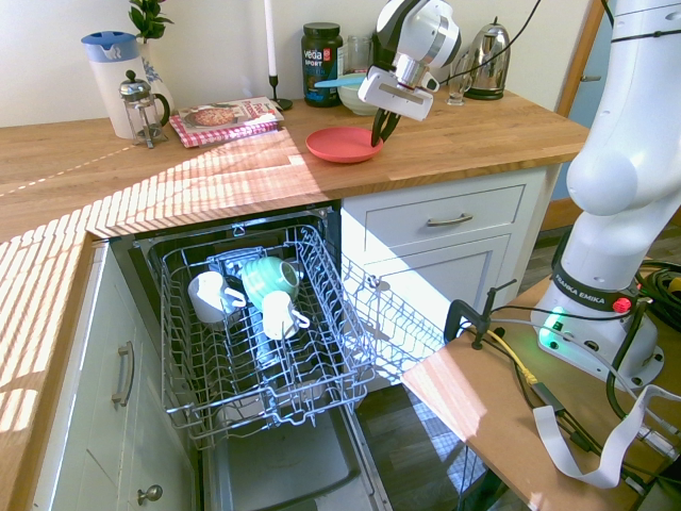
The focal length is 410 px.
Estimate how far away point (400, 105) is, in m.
1.016
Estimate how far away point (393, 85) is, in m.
0.977
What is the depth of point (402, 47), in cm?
84.9
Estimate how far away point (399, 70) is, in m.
0.956
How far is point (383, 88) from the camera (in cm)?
97.5
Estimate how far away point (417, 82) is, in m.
0.969
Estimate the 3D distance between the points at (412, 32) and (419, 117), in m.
0.258
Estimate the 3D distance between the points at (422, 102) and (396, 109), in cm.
7.7
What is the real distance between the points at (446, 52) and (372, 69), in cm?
17.4
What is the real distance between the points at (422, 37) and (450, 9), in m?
0.136
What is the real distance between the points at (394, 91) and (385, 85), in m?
0.028
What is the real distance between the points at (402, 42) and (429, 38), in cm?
5.4
